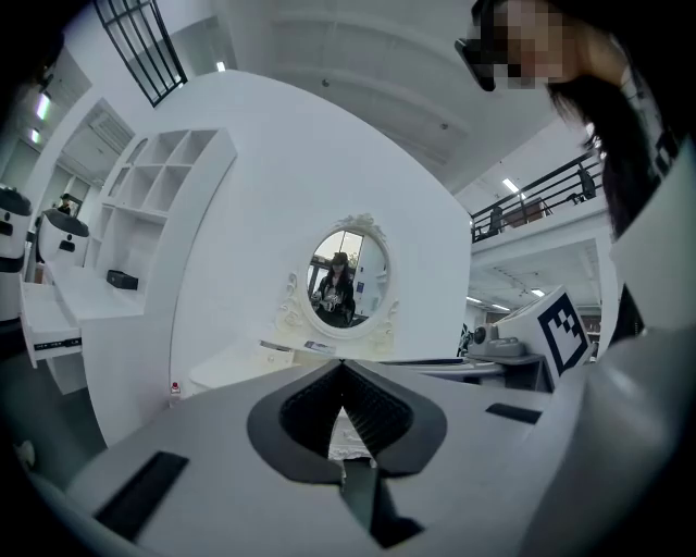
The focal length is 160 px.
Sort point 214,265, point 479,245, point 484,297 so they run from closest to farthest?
point 214,265 → point 479,245 → point 484,297

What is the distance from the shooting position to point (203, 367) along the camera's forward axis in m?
0.41

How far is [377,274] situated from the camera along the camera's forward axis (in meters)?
0.94

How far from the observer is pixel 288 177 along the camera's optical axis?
930 mm

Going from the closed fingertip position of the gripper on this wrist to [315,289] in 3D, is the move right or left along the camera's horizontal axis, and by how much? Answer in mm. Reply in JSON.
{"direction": "left", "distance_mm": 167}

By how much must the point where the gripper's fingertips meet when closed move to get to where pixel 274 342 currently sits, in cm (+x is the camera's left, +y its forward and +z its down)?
(32.0, 54.8, 22.8)

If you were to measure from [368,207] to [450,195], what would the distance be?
2.554 feet

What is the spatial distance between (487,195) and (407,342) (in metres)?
5.59

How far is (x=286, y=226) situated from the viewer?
2.951 feet

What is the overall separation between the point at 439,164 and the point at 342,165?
4.55 meters

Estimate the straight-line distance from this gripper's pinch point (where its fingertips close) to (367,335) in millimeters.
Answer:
795

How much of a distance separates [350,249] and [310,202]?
384mm

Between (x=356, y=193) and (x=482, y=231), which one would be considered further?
(x=482, y=231)

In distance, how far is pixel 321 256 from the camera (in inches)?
34.52

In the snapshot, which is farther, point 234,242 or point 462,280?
point 462,280

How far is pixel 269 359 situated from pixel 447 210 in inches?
59.06

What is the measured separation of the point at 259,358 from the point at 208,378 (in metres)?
0.25

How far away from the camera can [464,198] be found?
366.1 centimetres

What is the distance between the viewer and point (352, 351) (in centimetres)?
82.8

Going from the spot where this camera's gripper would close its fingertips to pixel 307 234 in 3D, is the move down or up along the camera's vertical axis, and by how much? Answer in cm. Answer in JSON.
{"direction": "up", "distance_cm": 30.4}

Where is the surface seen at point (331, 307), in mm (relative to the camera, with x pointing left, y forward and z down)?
(79, 864, 158)

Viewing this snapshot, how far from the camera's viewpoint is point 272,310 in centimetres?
83.7

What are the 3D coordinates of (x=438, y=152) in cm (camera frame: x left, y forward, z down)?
(-253.5, 347.6, -342.4)

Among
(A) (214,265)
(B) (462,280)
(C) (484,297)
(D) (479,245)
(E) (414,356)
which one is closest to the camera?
(A) (214,265)

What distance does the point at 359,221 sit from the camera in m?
0.89

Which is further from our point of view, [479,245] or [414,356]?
[479,245]

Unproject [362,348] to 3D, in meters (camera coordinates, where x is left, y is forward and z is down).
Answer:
(-0.091, 0.845, 0.385)
